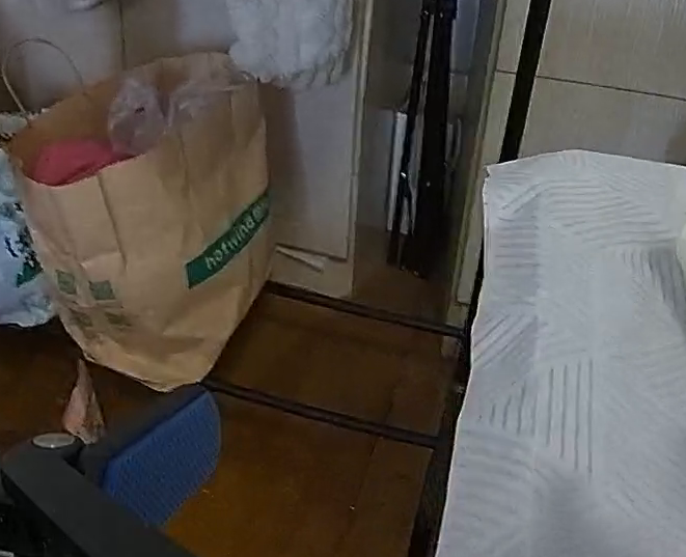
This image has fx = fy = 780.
What distance is pixel (435, 405) from the camera at (metres)?
Answer: 1.146 m
Is pixel (72, 146) further away from the camera than pixel (440, 243)? (yes/no)
Answer: no
depth from camera for pixel (66, 57)
(in metres)
Answer: 1.137 m
Pixel (537, 311) or pixel (453, 200), farther from camera?
Answer: pixel (453, 200)
What's the spatial distance between pixel (435, 405) and pixel (400, 256) (metres)?
Answer: 0.335 m
Along the viewing direction, how far away is pixel (400, 256) (metres)?
Answer: 1.389 m
